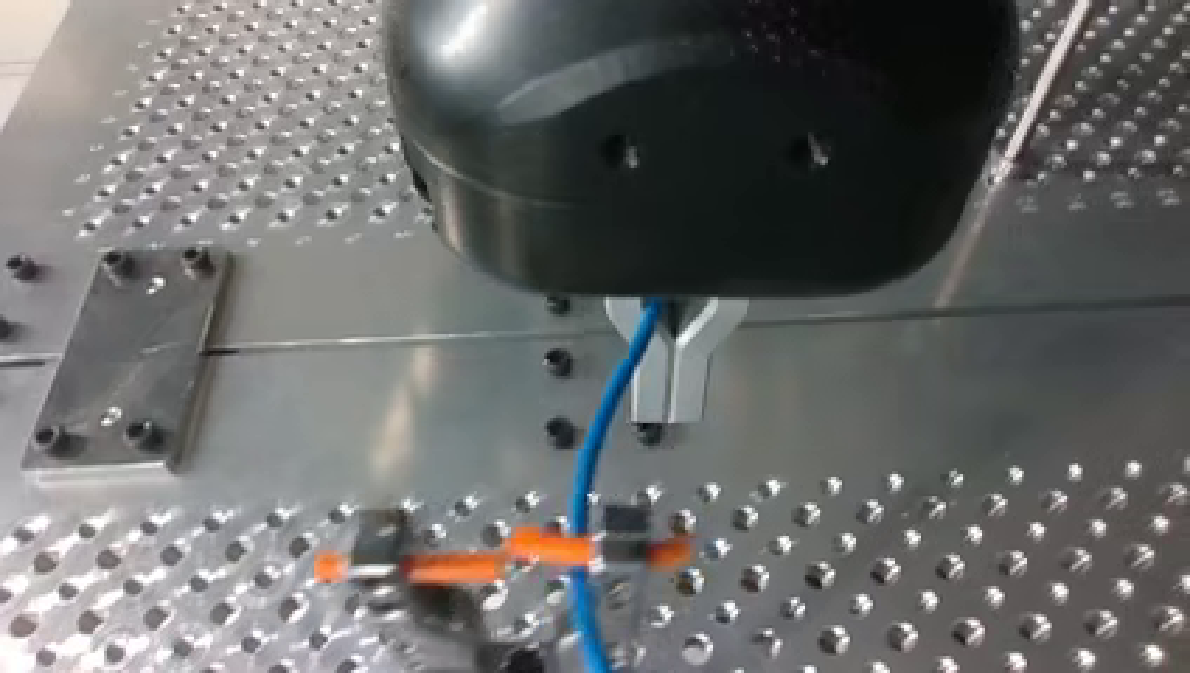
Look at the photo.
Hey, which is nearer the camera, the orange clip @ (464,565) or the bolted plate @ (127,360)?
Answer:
The orange clip.
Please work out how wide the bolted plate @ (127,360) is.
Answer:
Around 2.1 inches.
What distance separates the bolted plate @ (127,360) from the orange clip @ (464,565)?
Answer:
Around 10.5 inches.
